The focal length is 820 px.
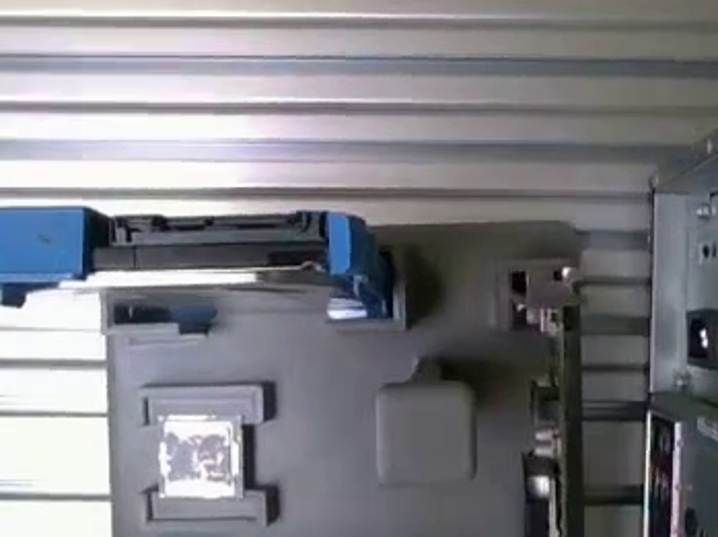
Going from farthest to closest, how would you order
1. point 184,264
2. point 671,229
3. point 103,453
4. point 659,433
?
point 103,453, point 671,229, point 659,433, point 184,264

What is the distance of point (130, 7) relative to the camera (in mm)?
397

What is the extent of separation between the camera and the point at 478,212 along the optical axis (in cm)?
37.4

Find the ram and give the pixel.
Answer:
(566, 422)

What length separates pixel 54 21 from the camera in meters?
0.40

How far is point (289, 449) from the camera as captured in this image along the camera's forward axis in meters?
0.37

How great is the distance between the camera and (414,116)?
0.38m

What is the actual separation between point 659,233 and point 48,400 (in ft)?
0.96

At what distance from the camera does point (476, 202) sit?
37.4 centimetres

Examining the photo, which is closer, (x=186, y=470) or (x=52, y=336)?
(x=186, y=470)

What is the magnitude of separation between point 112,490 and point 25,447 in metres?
0.05

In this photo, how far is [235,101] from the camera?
38.9 cm

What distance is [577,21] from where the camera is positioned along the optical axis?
0.37 metres

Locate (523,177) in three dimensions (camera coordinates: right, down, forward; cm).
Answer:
(7.6, -4.1, 37.3)

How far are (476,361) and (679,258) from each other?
0.10 metres

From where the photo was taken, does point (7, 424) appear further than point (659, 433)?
Yes

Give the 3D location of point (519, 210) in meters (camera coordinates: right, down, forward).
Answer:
(0.074, -0.026, 0.372)

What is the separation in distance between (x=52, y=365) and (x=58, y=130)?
10.9cm
